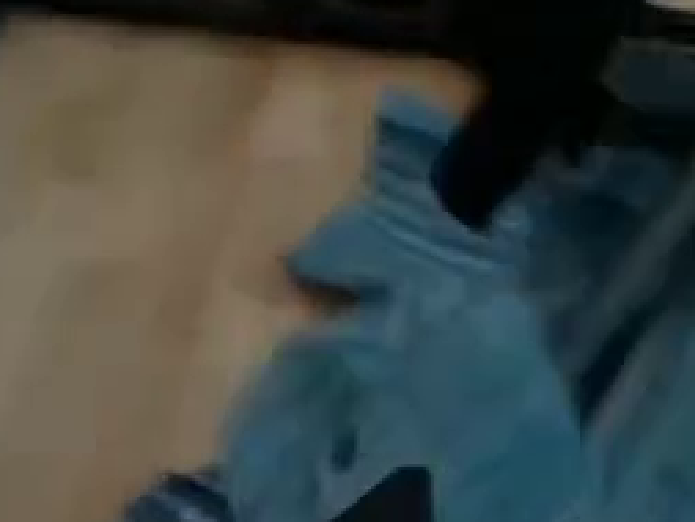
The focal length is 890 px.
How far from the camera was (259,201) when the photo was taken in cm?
59.7

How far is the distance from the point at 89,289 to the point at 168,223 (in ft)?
0.214

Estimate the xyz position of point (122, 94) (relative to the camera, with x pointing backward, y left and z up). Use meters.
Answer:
(-0.662, 0.152, 0.114)

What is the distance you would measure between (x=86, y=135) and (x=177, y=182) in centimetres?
7.6

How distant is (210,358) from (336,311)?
0.077 meters

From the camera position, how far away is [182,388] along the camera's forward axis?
50.7cm

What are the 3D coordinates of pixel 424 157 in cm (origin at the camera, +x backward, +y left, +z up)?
(-58.4, -5.2, 6.7)

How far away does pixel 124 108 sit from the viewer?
0.654 metres

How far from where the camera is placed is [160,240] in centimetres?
57.8

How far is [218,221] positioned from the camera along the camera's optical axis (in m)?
0.587

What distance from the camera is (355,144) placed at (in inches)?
24.80

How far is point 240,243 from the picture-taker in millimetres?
575

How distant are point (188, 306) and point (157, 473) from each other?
10.9cm

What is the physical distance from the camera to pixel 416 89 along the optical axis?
667 millimetres

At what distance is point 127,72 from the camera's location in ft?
2.221

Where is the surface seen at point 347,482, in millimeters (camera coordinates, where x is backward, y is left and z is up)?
(-323, -1, -81)

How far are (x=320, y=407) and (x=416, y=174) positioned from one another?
0.268m

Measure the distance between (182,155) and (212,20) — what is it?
0.458 ft
